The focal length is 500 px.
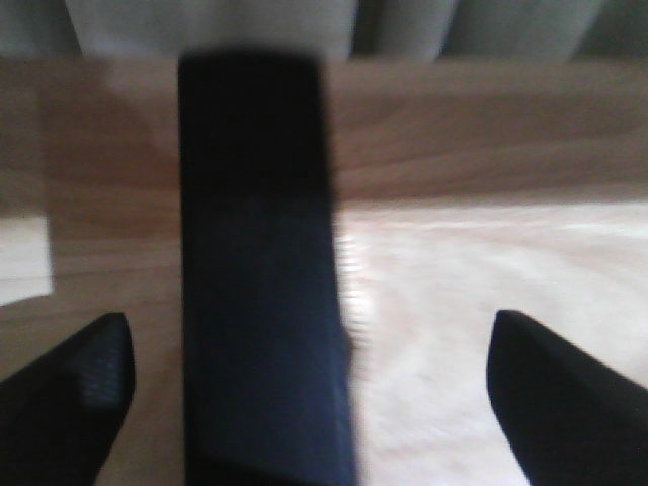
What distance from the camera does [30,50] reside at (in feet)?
0.803

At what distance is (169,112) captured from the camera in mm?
227

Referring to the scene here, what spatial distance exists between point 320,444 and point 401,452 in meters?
0.063

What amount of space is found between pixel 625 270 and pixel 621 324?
0.082 feet

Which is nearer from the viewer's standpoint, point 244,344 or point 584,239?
point 244,344

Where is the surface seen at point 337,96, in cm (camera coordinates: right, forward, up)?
(1.3, 24.3, 6.0)

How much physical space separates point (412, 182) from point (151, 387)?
0.427 ft

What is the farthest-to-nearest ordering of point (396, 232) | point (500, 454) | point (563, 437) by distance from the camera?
1. point (396, 232)
2. point (500, 454)
3. point (563, 437)

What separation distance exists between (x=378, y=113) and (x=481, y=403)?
0.134m

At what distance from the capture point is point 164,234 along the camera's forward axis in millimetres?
192

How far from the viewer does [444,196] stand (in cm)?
21.4

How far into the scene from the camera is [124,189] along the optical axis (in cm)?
20.1

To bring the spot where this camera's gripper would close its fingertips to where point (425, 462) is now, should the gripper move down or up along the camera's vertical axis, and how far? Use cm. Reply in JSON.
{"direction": "down", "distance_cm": 4.5}

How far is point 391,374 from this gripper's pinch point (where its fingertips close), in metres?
0.061

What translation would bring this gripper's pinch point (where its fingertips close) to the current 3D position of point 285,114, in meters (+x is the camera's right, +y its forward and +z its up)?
(-0.007, 0.012, 0.058)

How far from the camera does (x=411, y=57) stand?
0.267 m

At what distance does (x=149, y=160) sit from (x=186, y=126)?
0.090 metres

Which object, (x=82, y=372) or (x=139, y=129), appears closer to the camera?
(x=82, y=372)

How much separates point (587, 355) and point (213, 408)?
7.4cm

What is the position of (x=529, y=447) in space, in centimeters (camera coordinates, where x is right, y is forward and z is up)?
(3.9, 9.0, -4.0)

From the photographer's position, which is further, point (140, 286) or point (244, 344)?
point (140, 286)

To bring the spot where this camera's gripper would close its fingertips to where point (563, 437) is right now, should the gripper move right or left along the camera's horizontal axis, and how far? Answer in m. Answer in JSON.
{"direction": "right", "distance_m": 0.039}

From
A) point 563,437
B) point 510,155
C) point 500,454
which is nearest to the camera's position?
point 563,437

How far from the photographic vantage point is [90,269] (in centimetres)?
18.2

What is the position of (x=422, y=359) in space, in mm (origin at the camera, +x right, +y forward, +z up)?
(39, 175, -49)

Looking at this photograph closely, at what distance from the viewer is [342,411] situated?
0.109 m

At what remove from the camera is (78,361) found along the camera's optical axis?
89 millimetres
